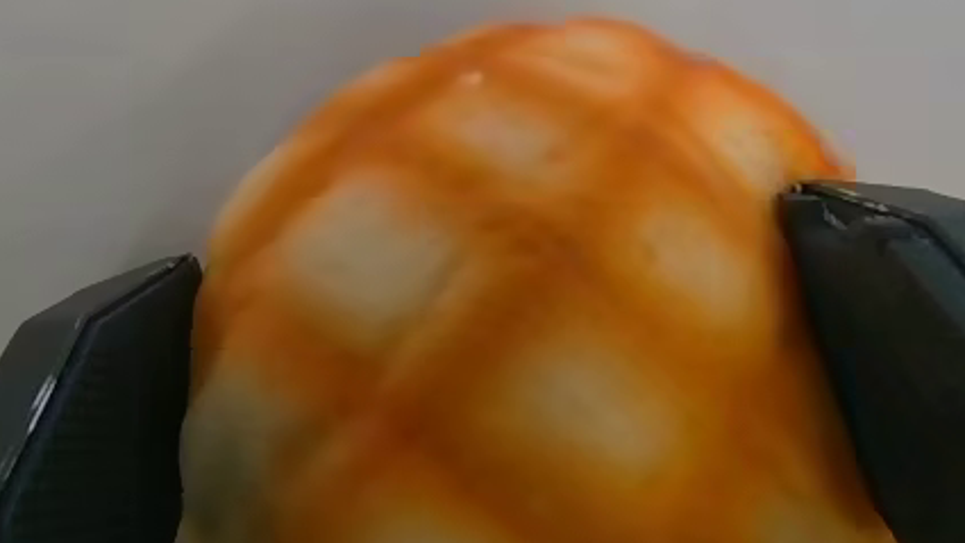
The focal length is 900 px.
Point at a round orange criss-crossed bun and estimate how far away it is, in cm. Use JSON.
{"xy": [514, 371], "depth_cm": 7.1}
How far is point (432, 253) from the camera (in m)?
0.077
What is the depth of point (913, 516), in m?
0.072
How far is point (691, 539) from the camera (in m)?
0.070
